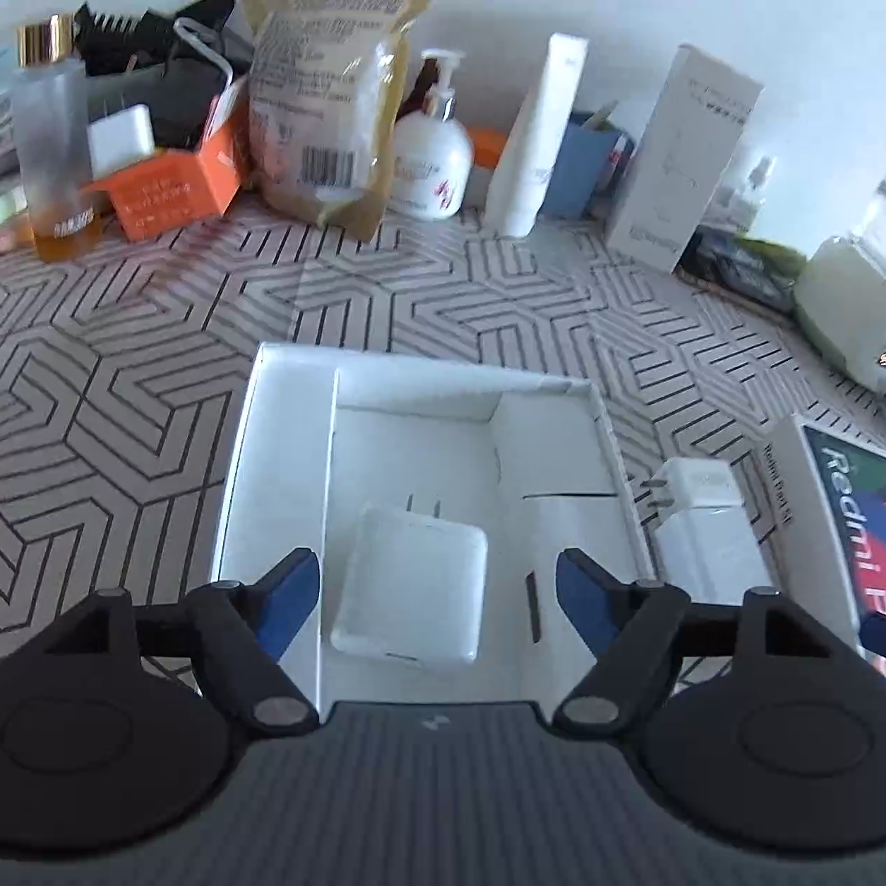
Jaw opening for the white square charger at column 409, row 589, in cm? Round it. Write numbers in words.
five centimetres
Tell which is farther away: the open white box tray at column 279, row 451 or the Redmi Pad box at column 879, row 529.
the Redmi Pad box
